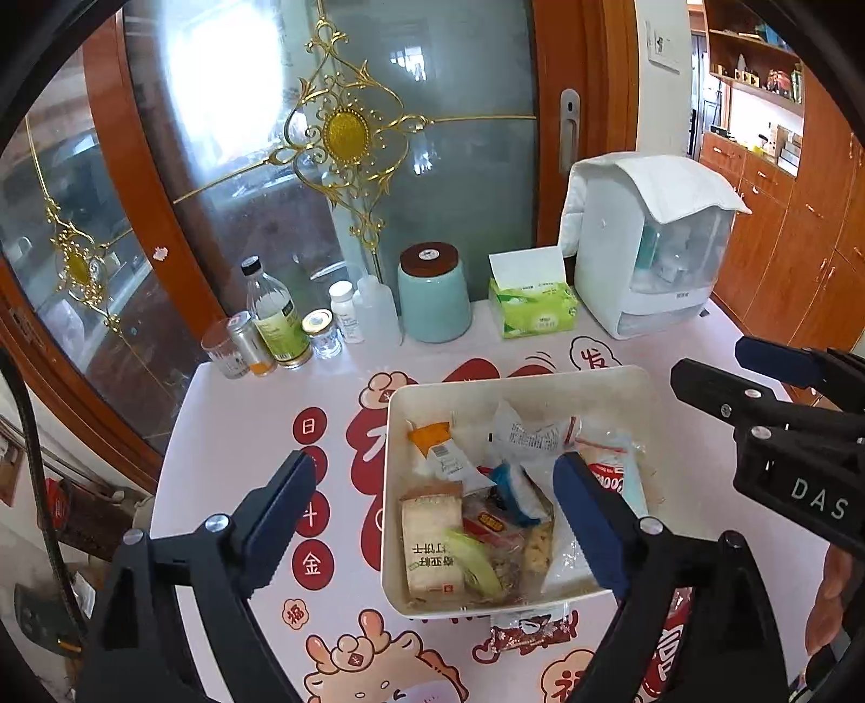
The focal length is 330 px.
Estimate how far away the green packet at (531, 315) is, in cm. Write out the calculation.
Real size ≈ 7.9 cm
Edges: (530, 335), (534, 285)
Size in the image = √((534 − 530)² + (335 − 285)²) = 50 px
Depth = focal length × real size ÷ size in the image = 330 × 7.9 ÷ 50 = 52.1 cm
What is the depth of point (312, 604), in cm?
28.4
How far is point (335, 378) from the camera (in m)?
0.507
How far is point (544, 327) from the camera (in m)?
0.499
